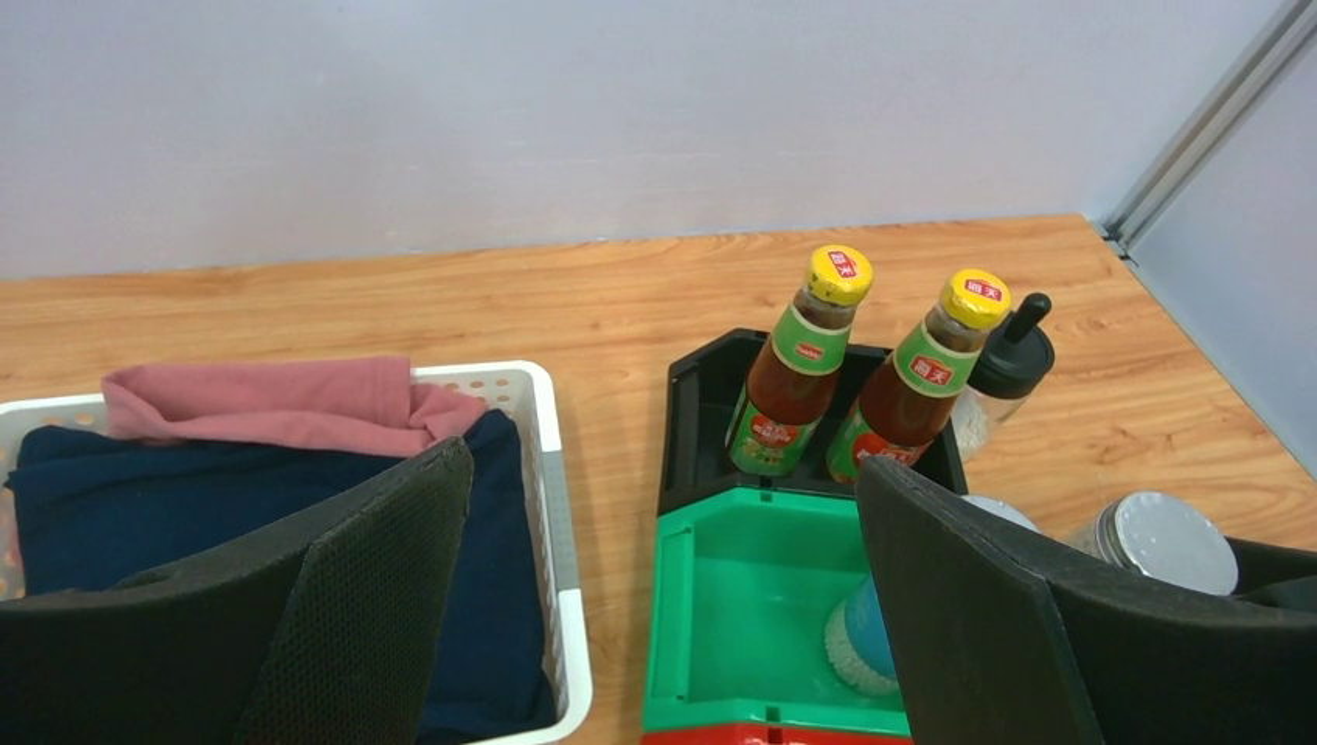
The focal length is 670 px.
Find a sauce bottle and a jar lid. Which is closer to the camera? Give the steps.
Sauce bottle: pixel (788, 387), depth ≈ 38.0 cm
Jar lid: pixel (1173, 542), depth ≈ 30.6 cm
Comparison: 30.6 < 38.0
Closer: jar lid
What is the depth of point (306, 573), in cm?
8.0
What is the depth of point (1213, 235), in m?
0.666
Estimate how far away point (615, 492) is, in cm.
45.4
